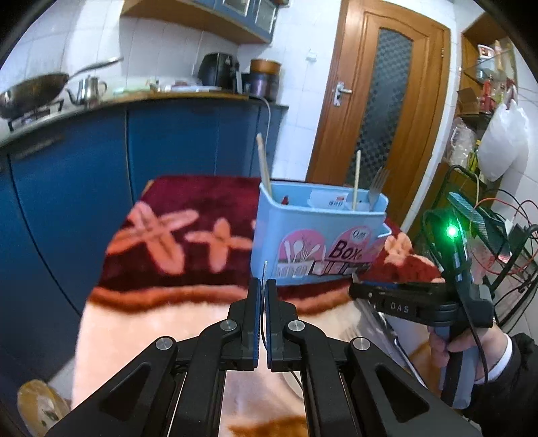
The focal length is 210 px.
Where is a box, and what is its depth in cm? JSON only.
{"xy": [307, 244], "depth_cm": 21.6}
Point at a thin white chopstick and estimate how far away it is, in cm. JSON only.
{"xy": [357, 167], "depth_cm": 25.4}
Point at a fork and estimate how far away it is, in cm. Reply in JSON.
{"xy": [376, 185], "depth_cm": 26.9}
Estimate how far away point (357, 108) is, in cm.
111.3
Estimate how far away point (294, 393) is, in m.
0.140
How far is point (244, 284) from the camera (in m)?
0.239
